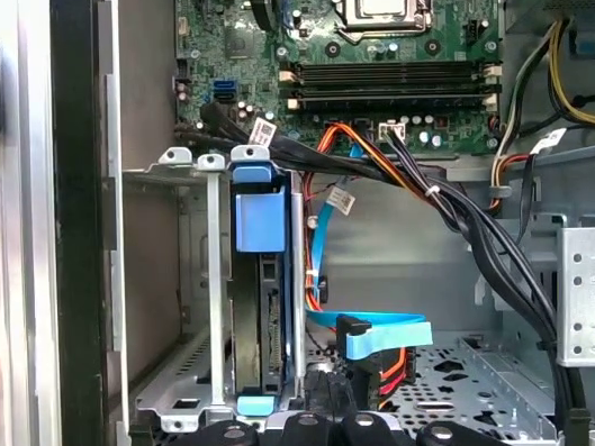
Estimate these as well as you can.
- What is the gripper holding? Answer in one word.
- nothing
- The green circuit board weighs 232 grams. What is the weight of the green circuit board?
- 232 grams
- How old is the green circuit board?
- can't tell from the photo
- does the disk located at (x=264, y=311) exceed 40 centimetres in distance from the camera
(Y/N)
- N
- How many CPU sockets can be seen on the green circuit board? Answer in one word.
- one
